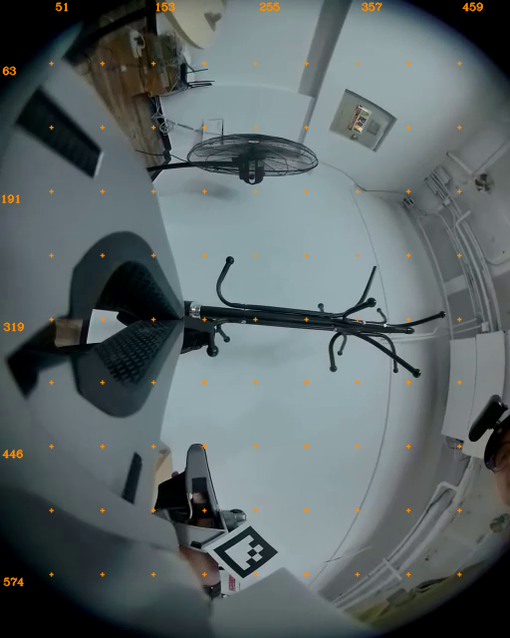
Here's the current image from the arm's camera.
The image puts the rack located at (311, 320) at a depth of 38.1 centimetres.
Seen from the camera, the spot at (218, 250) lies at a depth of 88.2 centimetres.
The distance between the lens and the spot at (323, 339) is 84.8 centimetres.
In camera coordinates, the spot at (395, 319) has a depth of 97.7 centimetres.
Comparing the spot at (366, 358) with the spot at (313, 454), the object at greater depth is the spot at (366, 358).
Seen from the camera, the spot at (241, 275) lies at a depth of 86.2 centimetres.
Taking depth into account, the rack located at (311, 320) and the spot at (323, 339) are 54.5 centimetres apart.
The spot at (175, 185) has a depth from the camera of 99.6 centimetres.
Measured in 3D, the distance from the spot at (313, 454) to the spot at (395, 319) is 116.8 centimetres.
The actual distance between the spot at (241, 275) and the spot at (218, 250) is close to 23.4 centimetres.
